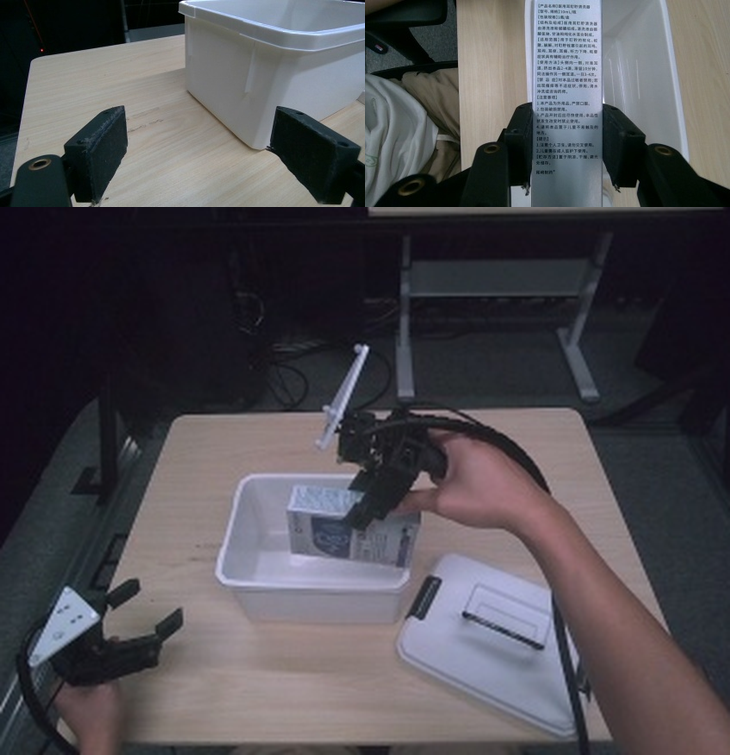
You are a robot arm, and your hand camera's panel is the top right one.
What's the range from the camera to point (447, 39)?
[1] 48.7 centimetres [2] 231.0 centimetres [3] 106.1 centimetres [4] 502.9 centimetres
Answer:
3
Tell me the distance from the viewpoint to the box at (563, 86).
[1] 3.4 centimetres [2] 2.1 centimetres [3] 9.5 centimetres [4] 5.7 centimetres
Answer:
3
Guess how far point (453, 165) is from the lens.
[1] 90.3 centimetres [2] 42.6 centimetres [3] 191.3 centimetres
Answer:
2
Give the depth of point (500, 55) relative to the camera.
[1] 17.7 centimetres [2] 36.0 centimetres
Answer:
2
Estimate the distance from the camera to point (497, 41).
[1] 36.4 centimetres [2] 63.4 centimetres
Answer:
1
What's the camera depth reading for point (565, 83)?
[1] 9.5 centimetres [2] 19.2 centimetres
Answer:
1
What's the z-distance of point (377, 19) from the camera?
[1] 76.8 centimetres [2] 16.2 centimetres [3] 35.3 centimetres
Answer:
3
How far does the camera sit from point (475, 113)?
[1] 13.9 centimetres [2] 34.6 centimetres [3] 21.9 centimetres [4] 8.8 centimetres
Answer:
2
